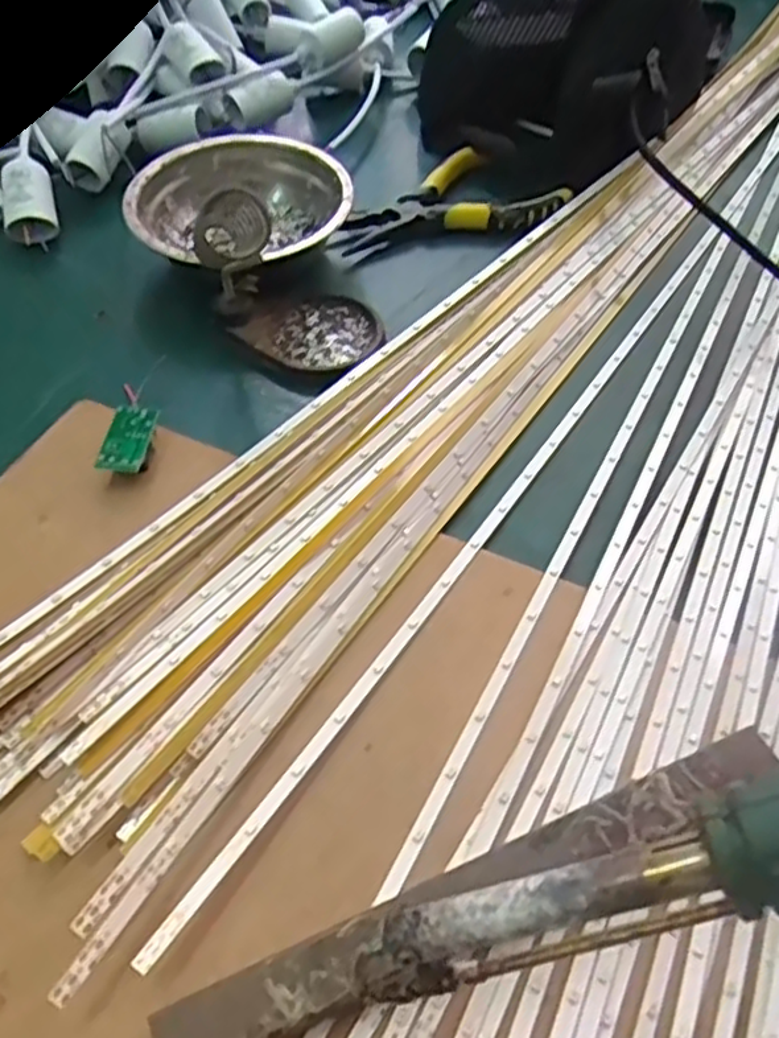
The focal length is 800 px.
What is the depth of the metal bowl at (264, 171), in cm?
48.0
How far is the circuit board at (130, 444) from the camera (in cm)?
37.6
